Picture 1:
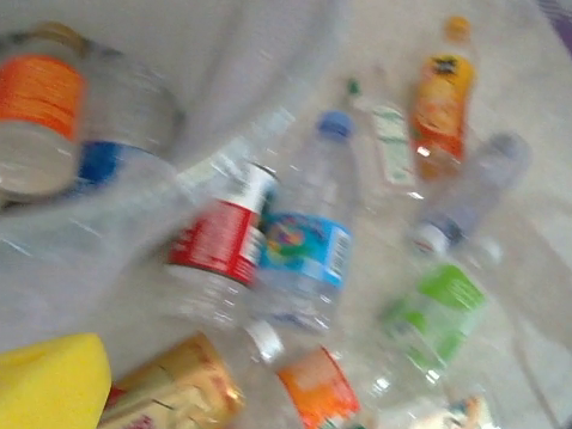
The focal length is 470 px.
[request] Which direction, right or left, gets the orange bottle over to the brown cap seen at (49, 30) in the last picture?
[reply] left
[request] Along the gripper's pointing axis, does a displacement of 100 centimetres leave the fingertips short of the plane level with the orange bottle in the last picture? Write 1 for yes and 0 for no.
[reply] 0
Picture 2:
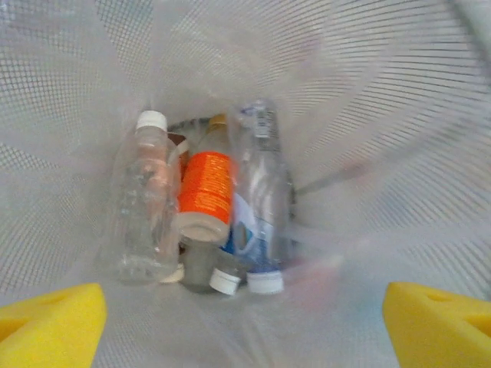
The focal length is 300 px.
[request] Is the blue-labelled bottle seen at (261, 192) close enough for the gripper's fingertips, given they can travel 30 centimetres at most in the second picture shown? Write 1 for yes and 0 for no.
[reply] 1
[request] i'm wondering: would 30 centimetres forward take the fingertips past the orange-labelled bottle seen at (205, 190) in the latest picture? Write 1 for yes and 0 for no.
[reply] 1
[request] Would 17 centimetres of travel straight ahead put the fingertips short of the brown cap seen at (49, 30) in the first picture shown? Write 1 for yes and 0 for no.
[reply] 1
